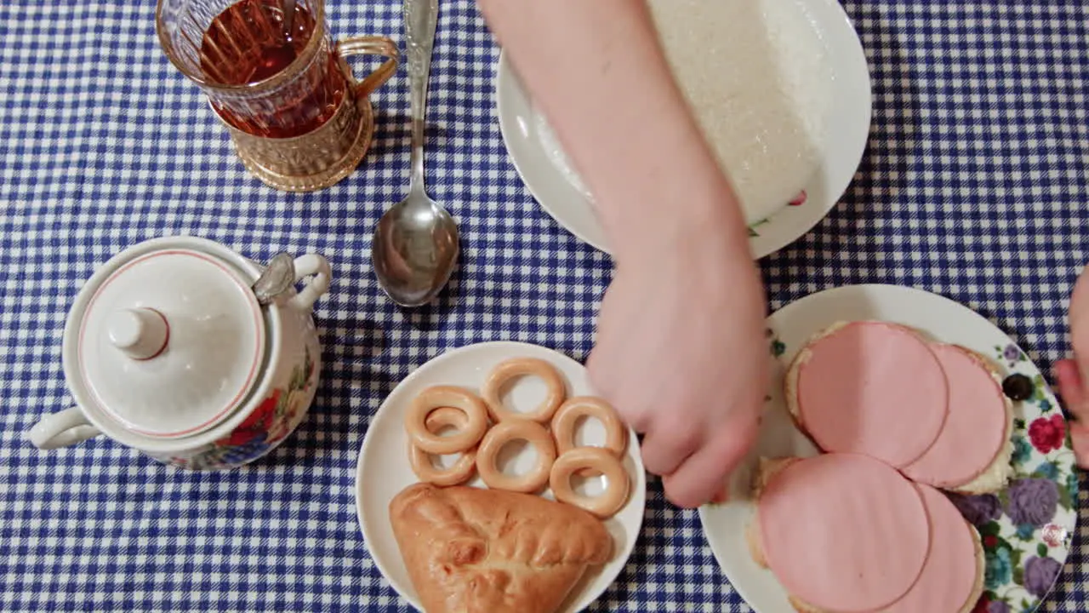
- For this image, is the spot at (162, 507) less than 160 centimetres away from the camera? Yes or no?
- Yes
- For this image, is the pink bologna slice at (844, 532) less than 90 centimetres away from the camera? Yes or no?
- Yes
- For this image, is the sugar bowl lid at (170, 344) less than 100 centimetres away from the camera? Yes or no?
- Yes
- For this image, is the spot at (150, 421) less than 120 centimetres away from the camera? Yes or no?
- Yes
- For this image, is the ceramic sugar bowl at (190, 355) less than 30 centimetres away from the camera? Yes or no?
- No
